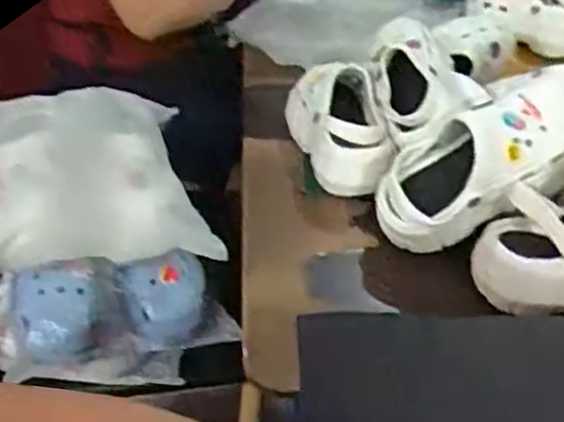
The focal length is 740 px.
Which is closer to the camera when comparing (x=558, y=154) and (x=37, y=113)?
(x=558, y=154)

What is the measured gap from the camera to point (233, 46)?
1265 millimetres

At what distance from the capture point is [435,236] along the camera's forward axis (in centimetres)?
81.6

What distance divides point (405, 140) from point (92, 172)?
0.364 metres

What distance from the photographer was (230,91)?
3.681ft

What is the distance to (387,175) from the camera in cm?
84.1

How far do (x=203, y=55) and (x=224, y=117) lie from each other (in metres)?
0.109

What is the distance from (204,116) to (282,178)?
28.9 cm

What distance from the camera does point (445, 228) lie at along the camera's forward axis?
808 mm

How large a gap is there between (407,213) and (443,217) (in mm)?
39

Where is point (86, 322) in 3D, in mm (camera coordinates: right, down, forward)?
(-233, 133, 888)

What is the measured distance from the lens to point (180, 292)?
91.9 centimetres

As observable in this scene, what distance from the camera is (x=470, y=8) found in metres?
1.187

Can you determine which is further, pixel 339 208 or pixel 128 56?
pixel 128 56

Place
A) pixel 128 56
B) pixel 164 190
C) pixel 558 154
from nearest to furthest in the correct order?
pixel 558 154, pixel 164 190, pixel 128 56

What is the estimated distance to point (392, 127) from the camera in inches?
35.34

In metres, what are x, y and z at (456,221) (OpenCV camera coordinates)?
(0.190, 0.012, 0.808)

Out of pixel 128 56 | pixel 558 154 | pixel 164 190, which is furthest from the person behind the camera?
pixel 128 56

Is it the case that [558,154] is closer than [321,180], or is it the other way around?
[558,154]

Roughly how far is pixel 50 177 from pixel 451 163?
457 mm

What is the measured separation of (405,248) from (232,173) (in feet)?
1.672

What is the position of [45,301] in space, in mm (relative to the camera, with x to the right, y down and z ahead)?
(-281, 107, 885)

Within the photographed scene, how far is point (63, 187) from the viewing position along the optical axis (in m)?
0.857
